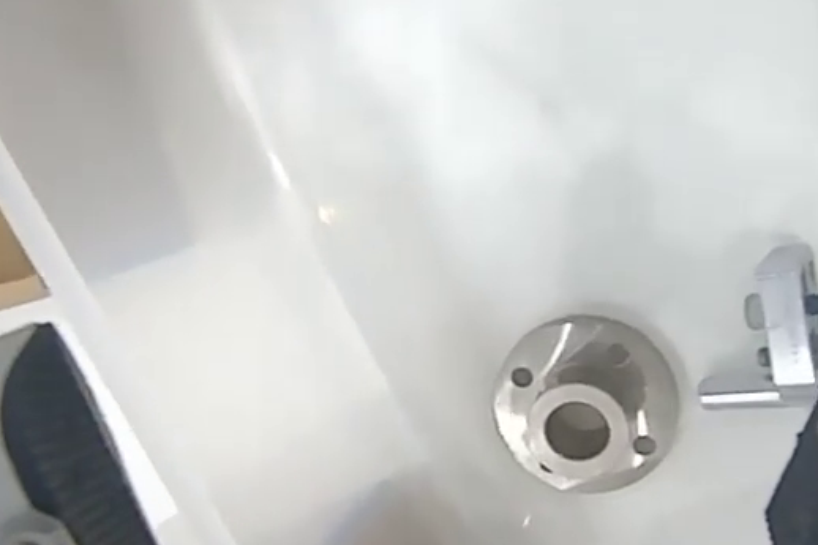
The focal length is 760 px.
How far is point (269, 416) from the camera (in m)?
0.211
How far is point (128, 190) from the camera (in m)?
0.197
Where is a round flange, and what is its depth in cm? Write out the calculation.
Position in the image: (581, 395)
Endpoints: (493, 403), (678, 403)
Apparent span = 678 - 493 = 185 px
Physical span ~ 5.4 cm
Distance from the camera = focal length * physical span / apparent span = 760 * 5.4 / 185 = 22.2 cm
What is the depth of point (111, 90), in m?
0.206
